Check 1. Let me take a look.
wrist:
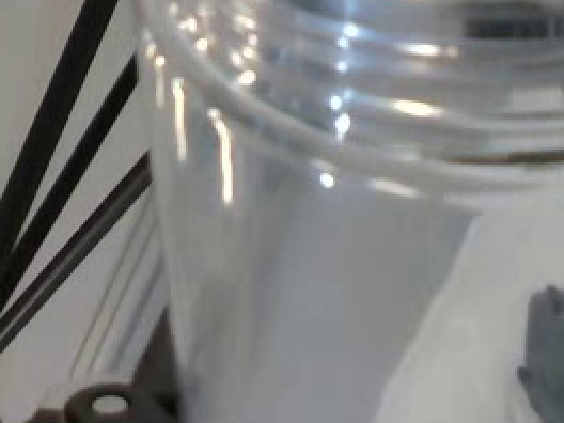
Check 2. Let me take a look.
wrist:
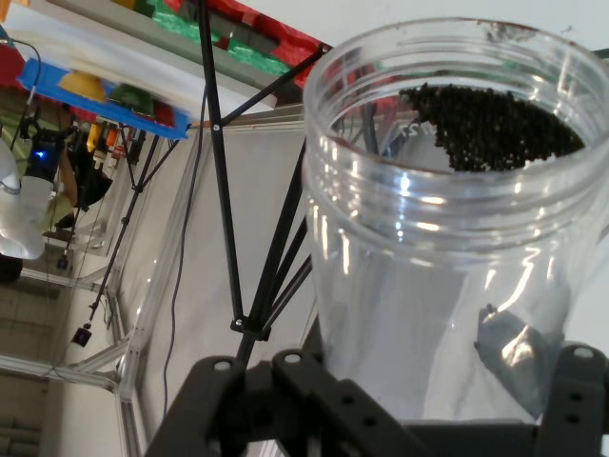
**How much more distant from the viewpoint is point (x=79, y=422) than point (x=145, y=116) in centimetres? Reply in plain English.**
About 154.6cm.

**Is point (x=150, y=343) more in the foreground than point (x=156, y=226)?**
Yes.

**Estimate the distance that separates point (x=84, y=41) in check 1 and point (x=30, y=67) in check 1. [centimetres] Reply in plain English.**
Around 90.6cm, point to point.

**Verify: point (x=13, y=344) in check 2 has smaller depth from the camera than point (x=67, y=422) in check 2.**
No.

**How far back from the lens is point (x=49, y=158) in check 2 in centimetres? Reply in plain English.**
Somewhere near 147.9cm.

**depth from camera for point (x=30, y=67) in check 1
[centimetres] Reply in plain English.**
The depth is 170.8cm.

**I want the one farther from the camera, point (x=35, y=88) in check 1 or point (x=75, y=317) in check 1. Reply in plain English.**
Point (x=35, y=88) in check 1 is deeper.

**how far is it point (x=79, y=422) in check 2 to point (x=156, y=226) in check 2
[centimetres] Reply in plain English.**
They're about 124.9cm apart.

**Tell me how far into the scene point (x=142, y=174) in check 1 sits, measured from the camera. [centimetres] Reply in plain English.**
Maybe 77.0cm.

